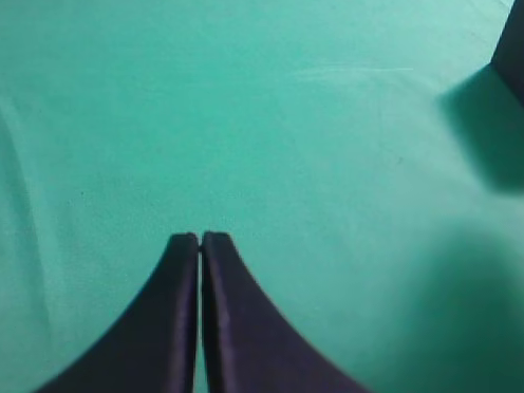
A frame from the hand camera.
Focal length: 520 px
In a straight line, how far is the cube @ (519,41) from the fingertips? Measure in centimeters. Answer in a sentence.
The fingertips are 32.6 centimetres from the cube @ (519,41).
